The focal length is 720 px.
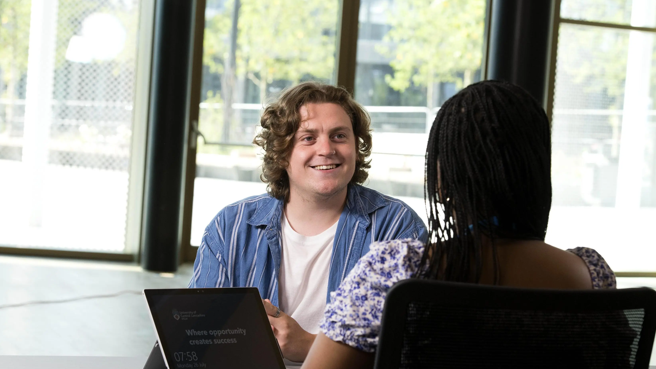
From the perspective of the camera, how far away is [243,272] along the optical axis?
1.93 m

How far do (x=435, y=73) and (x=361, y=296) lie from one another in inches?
212

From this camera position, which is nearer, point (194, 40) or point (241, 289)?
point (241, 289)

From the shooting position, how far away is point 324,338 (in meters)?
0.97

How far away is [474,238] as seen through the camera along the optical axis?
97cm

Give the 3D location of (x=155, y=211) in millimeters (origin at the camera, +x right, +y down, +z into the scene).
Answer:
(-1302, 203, 5451)

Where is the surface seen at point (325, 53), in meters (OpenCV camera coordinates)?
(-0.02, -1.08, 5.95)

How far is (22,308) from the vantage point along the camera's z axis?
4173 mm

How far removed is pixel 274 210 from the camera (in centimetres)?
203

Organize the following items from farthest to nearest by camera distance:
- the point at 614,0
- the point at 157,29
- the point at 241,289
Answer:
the point at 614,0, the point at 157,29, the point at 241,289

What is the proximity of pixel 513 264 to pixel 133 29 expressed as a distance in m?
5.14

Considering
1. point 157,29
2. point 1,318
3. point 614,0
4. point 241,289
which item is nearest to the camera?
point 241,289

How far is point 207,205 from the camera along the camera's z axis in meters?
5.92

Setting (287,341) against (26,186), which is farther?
(26,186)

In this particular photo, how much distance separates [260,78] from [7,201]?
7.16 feet

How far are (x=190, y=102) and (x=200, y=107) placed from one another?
130 mm

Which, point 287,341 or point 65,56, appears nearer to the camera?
point 287,341

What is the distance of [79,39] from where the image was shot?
18.2ft

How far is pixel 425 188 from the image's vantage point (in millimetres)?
1025

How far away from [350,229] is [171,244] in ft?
12.2

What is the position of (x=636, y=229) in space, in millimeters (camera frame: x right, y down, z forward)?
(2786, 404, 6552)

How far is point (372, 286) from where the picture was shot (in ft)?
3.15

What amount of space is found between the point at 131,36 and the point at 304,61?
1.39 metres
